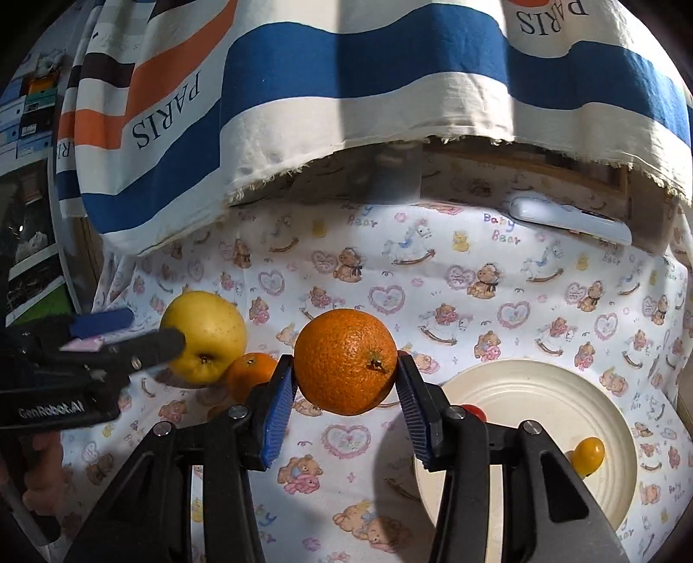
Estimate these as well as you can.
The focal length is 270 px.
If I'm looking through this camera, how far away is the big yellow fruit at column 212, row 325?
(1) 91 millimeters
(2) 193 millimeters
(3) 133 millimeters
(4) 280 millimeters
2
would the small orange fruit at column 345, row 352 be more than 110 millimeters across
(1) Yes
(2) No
2
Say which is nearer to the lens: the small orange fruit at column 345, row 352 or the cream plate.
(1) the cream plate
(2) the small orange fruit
2
